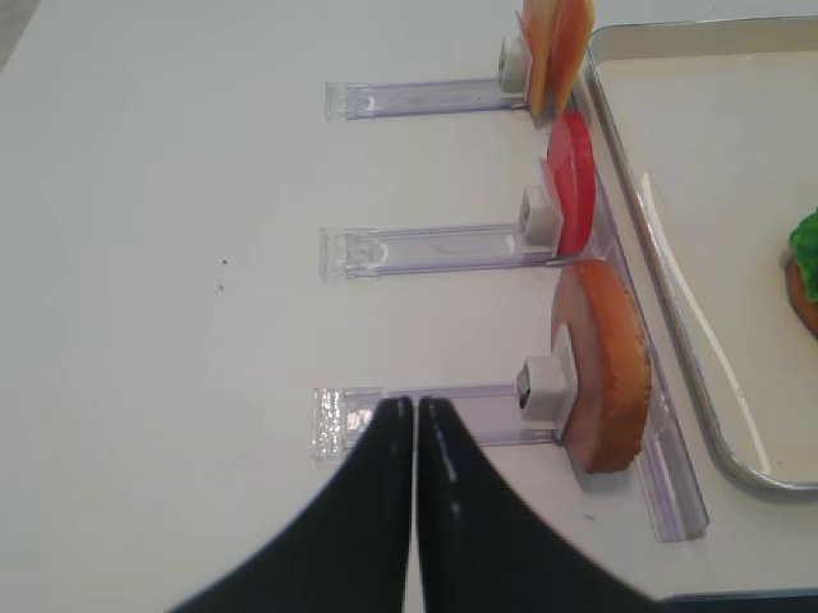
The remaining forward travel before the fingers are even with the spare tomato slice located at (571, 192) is 24.3 cm.
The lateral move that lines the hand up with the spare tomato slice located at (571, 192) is 9.3 cm right.
